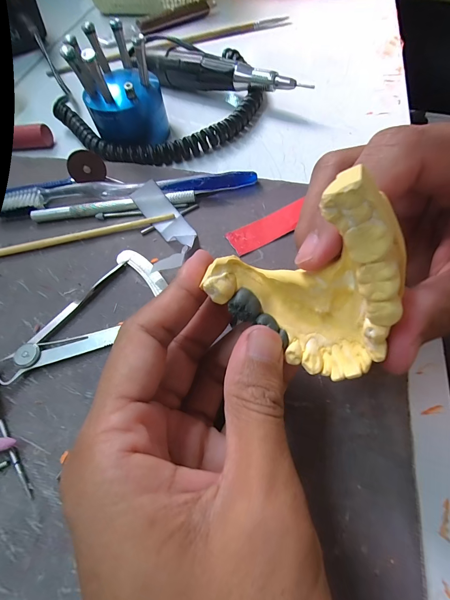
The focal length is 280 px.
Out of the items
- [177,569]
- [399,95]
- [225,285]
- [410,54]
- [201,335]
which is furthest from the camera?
[410,54]

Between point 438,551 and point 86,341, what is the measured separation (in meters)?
0.181

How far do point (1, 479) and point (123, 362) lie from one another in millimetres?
99

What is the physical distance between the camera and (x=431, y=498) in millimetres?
119

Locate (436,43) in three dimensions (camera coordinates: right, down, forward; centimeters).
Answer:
(65.3, -79.3, 88.2)

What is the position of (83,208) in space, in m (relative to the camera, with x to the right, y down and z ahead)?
(-0.099, -0.064, 0.200)

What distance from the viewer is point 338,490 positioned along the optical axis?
119 millimetres

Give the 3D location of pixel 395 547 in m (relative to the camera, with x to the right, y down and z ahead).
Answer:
(0.066, 0.095, 0.110)

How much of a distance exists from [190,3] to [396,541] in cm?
51.8

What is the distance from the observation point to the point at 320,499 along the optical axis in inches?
4.63

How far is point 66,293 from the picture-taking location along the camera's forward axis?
0.574 ft

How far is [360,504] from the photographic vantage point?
4.59 inches

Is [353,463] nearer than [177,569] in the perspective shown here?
No

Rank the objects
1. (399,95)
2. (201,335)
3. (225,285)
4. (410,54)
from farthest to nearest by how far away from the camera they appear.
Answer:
(410,54) > (399,95) > (201,335) > (225,285)

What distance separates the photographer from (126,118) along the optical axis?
0.696ft

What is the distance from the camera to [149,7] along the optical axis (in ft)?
1.182

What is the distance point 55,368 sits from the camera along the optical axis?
6.00 inches

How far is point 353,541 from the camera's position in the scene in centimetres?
11.1

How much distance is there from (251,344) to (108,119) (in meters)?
0.211

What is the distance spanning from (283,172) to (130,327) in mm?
179

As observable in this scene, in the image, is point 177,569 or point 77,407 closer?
point 177,569

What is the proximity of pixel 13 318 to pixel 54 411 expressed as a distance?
67mm

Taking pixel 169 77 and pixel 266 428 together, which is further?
pixel 169 77
